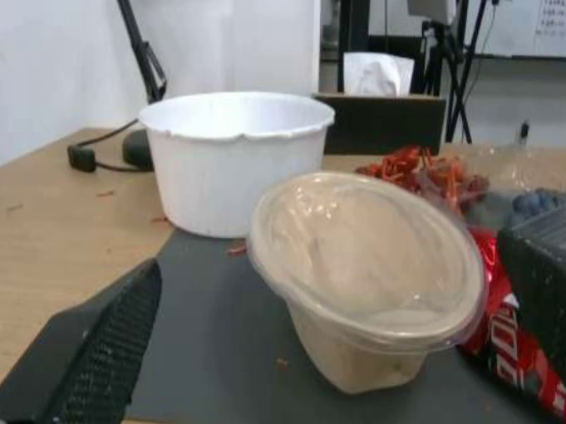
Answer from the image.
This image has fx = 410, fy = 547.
Prompt: How distant is pixel [399, 253] from pixel [340, 378]? Use cm.
Response: 8.3

Prompt: Looking at this photo, is pixel [95, 138] farther from the camera than pixel [399, 253]? Answer yes or no.
Response: Yes.

Prompt: Range to pixel [335, 151]? Use cm.
Response: 71.3

Prompt: how far is it pixel [95, 138] to pixel [335, 151]
Use cm.
Response: 46.3

Prompt: Given 90 centimetres, is pixel [286, 164] nearer the camera than that? Answer yes or no.
Response: Yes.

Prompt: Is pixel [86, 328] nearer to the camera than pixel [340, 378], or the other way round?
Response: pixel [86, 328]

Prompt: I'd like the distance from the camera to pixel [433, 85]. Use cm.
Response: 211.1

